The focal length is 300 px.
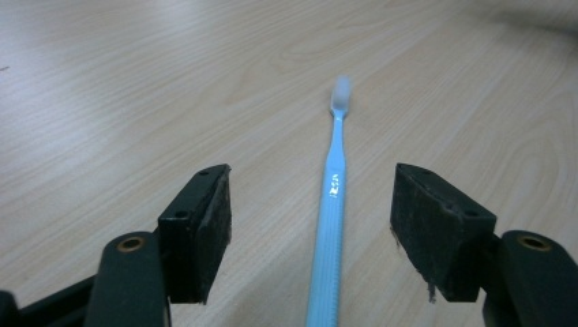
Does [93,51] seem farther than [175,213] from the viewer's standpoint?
Yes

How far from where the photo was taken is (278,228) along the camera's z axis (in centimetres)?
15.2

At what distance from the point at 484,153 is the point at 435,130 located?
0.034 metres

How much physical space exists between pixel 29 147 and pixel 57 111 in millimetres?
33

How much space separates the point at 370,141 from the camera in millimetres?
198

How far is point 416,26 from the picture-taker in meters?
0.314

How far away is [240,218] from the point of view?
6.06 inches

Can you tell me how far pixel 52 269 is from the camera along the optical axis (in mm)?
131

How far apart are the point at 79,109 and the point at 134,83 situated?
4.1cm

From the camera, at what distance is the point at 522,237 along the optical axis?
64mm

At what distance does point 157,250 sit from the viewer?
63mm

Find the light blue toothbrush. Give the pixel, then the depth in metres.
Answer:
[331, 218], 0.152 metres

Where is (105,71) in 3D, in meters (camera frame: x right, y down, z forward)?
(-0.141, -0.071, 0.226)

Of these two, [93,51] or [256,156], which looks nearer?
[256,156]

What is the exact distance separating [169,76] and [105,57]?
0.061 metres

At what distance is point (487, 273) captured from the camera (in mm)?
66

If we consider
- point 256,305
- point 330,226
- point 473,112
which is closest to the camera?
point 256,305

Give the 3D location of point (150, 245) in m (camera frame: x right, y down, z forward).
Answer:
(-0.031, 0.018, 0.065)
